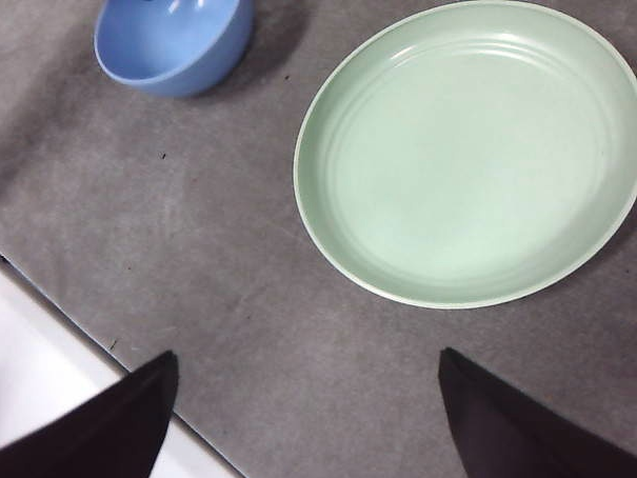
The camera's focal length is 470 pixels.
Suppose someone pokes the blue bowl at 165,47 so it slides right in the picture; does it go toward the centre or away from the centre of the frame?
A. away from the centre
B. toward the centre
B. toward the centre
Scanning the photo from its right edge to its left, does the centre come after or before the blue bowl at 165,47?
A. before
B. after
A. before
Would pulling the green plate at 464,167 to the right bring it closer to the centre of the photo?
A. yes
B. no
B. no
